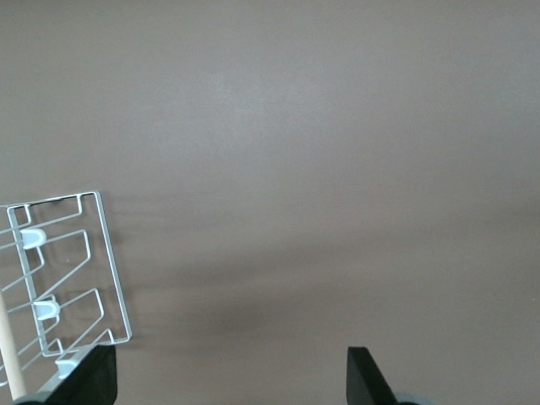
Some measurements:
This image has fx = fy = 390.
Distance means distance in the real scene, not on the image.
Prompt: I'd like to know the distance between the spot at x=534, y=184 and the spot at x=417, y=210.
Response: 17.6cm

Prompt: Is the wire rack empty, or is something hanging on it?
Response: It looks empty

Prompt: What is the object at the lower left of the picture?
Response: It is a white wire rack.

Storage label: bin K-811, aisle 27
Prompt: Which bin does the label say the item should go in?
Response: The label says it should go in bin K-811.

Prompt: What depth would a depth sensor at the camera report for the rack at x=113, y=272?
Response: 56.6cm

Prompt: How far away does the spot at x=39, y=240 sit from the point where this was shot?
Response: 40.6cm

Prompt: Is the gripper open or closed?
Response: Open

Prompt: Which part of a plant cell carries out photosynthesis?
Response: The chloroplast

